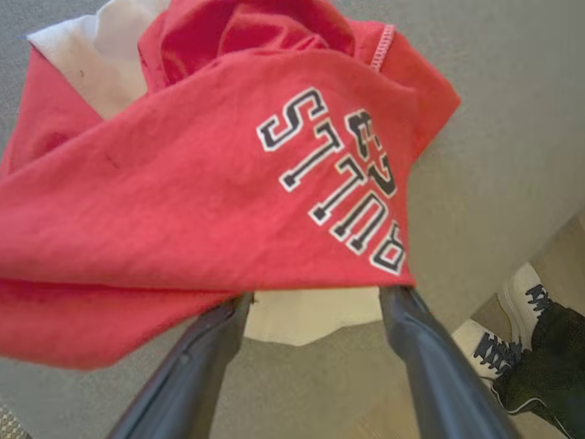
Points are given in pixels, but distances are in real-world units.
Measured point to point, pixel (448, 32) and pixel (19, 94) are 36.1 cm apart.
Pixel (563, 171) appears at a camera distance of 30.3 cm.
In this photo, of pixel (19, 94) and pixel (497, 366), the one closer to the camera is pixel (19, 94).
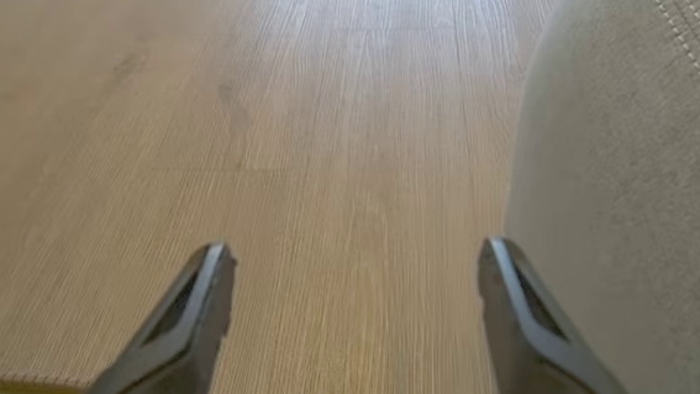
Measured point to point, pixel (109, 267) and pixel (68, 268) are 4.1 cm apart.
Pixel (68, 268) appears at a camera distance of 60.0 cm.
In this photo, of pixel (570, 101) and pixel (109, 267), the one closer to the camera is pixel (570, 101).
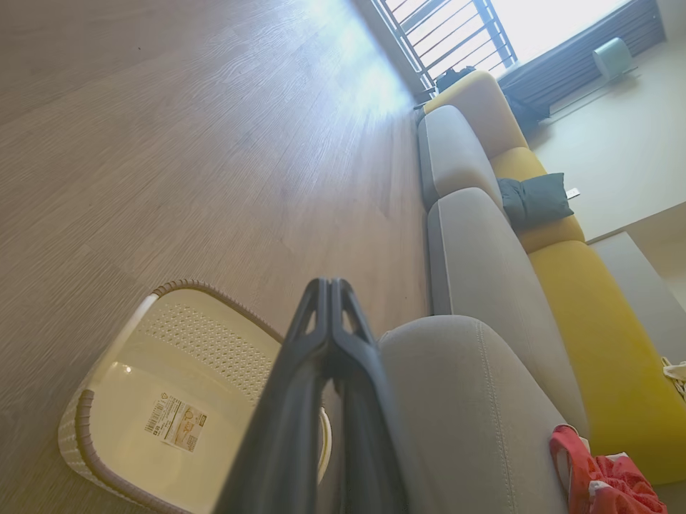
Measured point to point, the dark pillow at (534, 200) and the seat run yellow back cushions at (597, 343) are 88.5 cm apart.
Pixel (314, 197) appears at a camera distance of 107.7 cm.
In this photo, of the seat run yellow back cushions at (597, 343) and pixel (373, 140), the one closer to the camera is the seat run yellow back cushions at (597, 343).
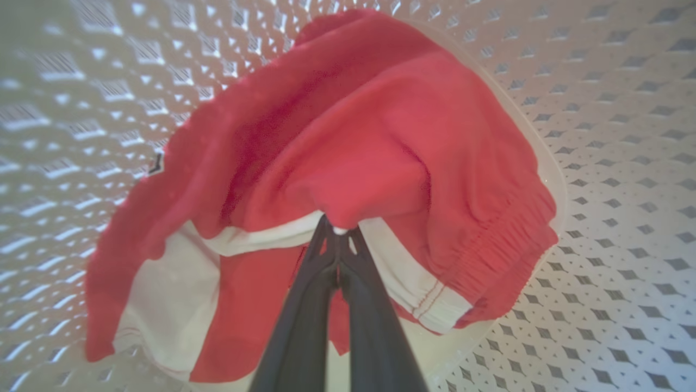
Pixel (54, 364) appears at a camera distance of 10.5 cm.
